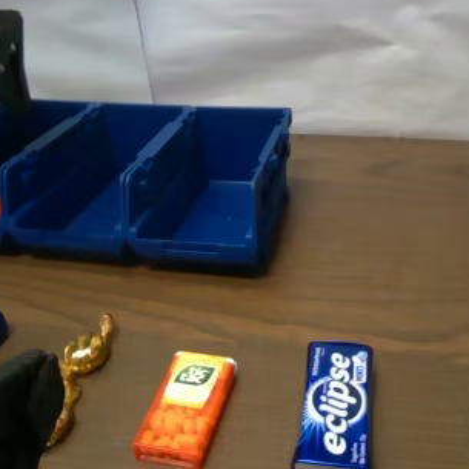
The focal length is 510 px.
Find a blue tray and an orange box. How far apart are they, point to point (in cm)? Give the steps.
Blue tray: at (125, 179), depth ≈ 36.9 cm
Orange box: at (179, 425), depth ≈ 26.3 cm
Offset across the image ≈ 14.8 cm
Depth offset = 36.9 - 26.3 = 10.6 cm
Total distance = sqrt(offset across the image^2 + depth offset^2) = sqrt(14.8^2 + 10.6^2) = 18.2 cm
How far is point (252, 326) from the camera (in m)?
0.34
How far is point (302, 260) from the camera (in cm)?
40.9
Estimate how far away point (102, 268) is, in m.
0.40
